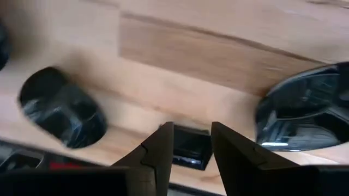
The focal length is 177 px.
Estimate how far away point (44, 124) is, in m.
0.179
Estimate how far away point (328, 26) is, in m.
0.120
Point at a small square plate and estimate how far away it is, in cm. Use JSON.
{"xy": [190, 146], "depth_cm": 20.1}
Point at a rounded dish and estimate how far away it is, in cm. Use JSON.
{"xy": [64, 114], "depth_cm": 17.0}
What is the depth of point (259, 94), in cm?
16.0
